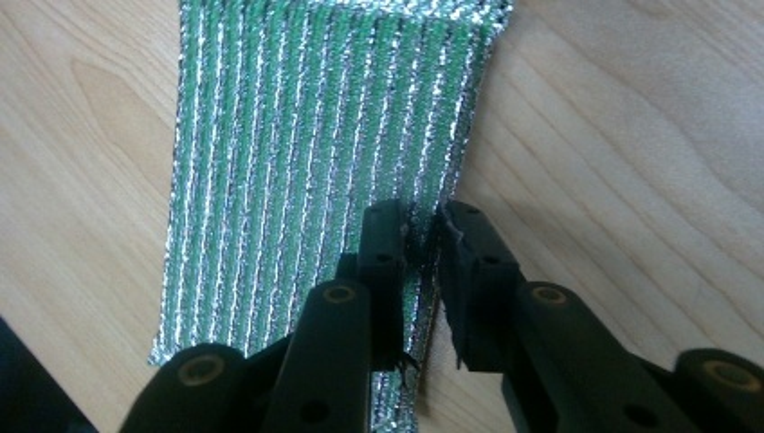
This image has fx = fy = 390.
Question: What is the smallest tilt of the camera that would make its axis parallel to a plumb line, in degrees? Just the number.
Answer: 19

